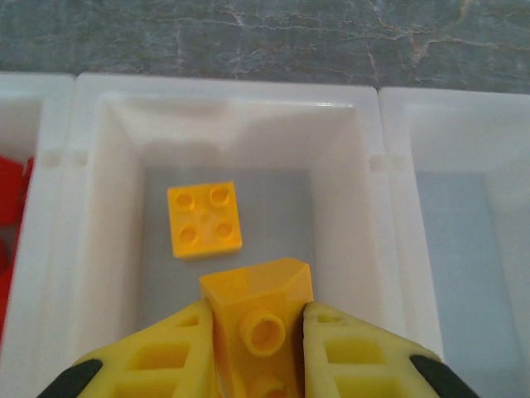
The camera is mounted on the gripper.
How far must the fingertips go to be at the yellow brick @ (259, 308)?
1.7 centimetres
